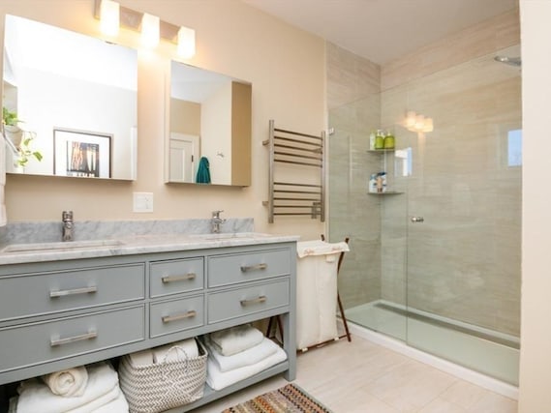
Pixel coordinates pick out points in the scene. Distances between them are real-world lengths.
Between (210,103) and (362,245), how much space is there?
76.2 inches

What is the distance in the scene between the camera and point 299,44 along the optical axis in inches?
99.4

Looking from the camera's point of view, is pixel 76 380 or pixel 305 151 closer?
pixel 76 380

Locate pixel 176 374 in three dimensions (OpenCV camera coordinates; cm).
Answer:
(-45, 76, 134)

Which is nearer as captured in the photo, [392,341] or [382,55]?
[392,341]

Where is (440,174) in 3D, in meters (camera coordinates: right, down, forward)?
(1.41, -0.27, 2.67)

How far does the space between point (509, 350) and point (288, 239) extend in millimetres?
1778

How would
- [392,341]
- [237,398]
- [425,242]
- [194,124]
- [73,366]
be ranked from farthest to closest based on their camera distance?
[425,242] > [392,341] > [194,124] > [237,398] > [73,366]

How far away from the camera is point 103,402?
1183 millimetres

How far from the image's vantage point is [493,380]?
1.76m

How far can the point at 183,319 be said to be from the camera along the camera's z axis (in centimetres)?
137

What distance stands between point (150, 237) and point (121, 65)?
975 millimetres

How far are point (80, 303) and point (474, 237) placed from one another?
2.74 meters

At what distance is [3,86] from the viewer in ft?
4.47

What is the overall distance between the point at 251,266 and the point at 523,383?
1.33 m

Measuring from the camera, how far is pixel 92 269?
1.14 meters

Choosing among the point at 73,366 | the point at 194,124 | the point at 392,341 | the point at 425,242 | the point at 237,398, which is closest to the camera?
the point at 73,366

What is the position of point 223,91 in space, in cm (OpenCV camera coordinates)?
(-36, -78, 202)

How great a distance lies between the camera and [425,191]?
8.92ft

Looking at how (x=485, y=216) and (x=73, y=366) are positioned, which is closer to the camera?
(x=73, y=366)

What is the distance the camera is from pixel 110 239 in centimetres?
160

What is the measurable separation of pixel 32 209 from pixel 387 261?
2.86 metres

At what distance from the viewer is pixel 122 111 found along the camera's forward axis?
1.66 metres
